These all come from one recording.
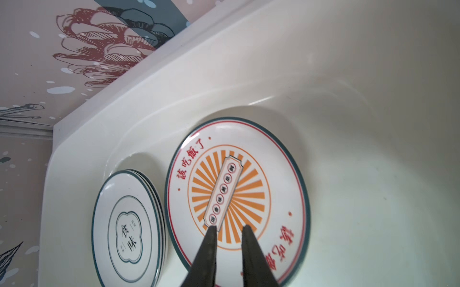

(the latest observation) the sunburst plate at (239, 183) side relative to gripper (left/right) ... right
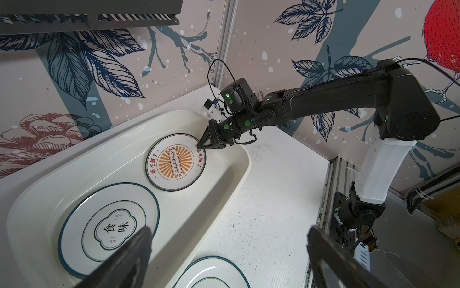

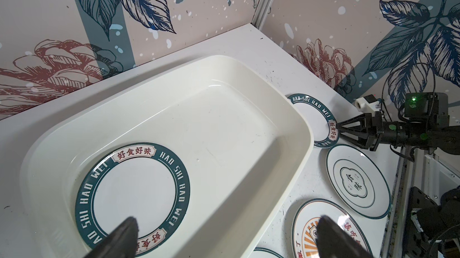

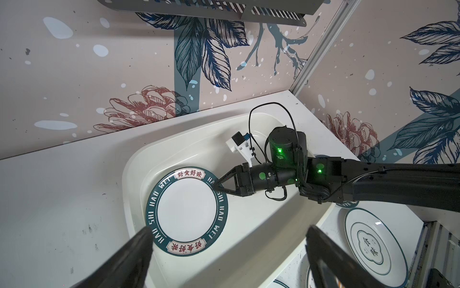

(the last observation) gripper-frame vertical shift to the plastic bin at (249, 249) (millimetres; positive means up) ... -282
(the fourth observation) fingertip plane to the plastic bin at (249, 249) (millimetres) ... 163
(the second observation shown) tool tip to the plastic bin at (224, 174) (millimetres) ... 443
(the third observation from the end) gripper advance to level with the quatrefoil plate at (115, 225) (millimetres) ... 184
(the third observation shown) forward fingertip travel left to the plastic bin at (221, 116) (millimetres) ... 377
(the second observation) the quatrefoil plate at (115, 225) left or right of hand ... left
